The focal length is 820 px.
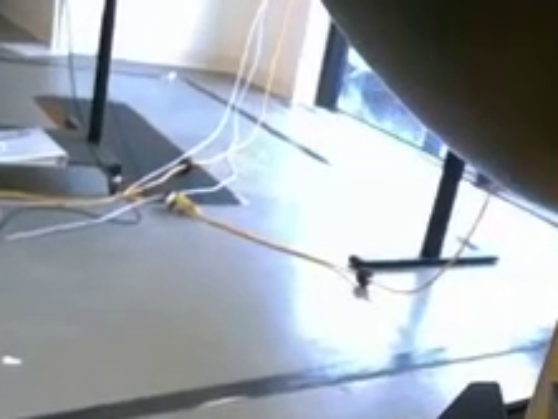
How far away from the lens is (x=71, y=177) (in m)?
3.327

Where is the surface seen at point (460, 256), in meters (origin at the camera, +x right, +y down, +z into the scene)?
(0.774, 0.196, 3.399)

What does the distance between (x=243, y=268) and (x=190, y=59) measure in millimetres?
2474

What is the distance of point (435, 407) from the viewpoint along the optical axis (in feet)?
7.490

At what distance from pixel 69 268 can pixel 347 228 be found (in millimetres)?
1275

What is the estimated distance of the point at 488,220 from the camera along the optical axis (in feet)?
12.763

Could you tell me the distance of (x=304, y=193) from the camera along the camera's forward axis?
12.787ft

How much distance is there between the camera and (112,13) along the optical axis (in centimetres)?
346.5

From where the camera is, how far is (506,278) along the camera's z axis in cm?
337.5

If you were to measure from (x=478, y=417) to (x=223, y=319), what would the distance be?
2510 mm

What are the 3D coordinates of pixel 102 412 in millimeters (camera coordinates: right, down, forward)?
(-402, 478, 1983)

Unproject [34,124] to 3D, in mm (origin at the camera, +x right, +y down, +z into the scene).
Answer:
(-985, -340, 3687)

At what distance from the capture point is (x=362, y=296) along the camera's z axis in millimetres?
2920

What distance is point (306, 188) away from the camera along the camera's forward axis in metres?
3.951

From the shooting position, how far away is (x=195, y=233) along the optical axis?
10.451 ft

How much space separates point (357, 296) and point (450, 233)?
86.1 cm
